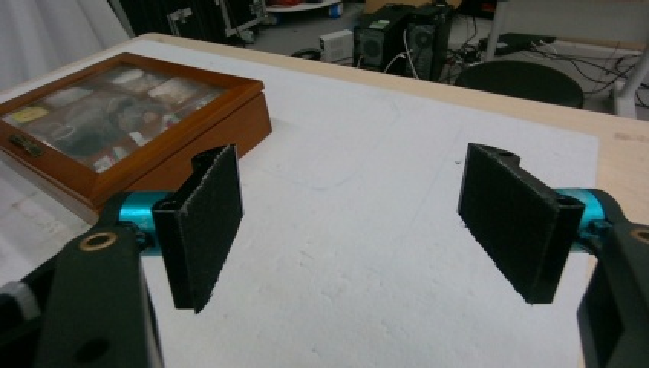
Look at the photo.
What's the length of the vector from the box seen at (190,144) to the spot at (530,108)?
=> 39.5cm
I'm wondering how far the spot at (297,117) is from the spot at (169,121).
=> 14.7cm
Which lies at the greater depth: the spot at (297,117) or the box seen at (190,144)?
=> the spot at (297,117)
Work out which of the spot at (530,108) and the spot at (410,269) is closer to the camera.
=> the spot at (410,269)
